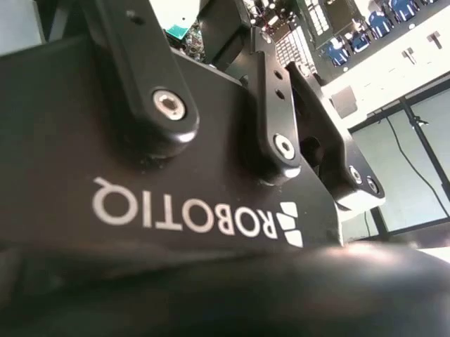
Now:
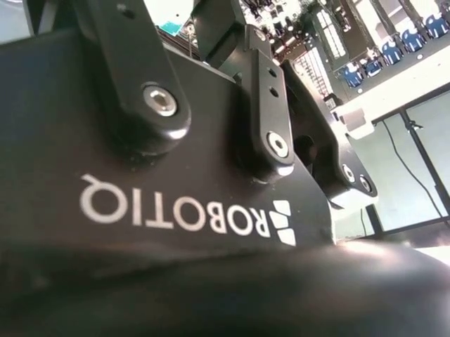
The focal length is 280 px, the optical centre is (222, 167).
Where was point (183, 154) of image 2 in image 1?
moved
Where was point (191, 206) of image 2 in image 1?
moved
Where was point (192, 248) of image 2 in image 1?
moved
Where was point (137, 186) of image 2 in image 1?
moved
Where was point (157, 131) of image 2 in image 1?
moved
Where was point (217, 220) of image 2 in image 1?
moved
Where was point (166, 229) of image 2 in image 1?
moved
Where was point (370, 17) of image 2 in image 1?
out of view
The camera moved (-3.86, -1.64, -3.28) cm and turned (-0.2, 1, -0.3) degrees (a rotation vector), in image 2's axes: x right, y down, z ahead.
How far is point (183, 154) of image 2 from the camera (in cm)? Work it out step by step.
In image 1: it moved, so can't triangulate
Estimated depth: about 7.3 cm
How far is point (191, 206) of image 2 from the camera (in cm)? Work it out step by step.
In image 1: it moved, so can't triangulate
Estimated depth: about 6.8 cm
